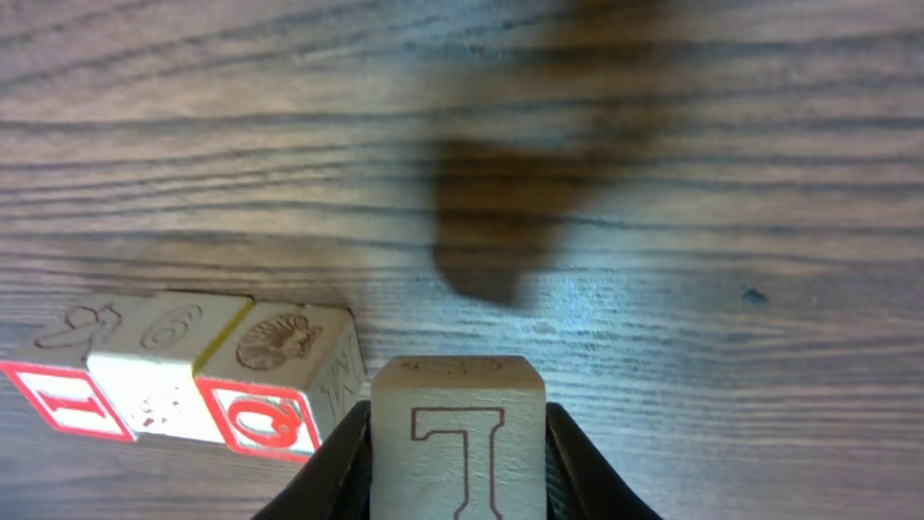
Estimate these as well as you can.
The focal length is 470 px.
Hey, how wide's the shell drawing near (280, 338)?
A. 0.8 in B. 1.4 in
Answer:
A.
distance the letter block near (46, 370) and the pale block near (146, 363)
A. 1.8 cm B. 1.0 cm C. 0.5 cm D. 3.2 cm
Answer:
D.
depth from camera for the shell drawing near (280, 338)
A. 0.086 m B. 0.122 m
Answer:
B.
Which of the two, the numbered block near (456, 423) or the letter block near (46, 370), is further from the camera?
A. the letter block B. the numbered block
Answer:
A.
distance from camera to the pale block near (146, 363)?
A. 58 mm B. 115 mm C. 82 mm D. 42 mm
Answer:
B.
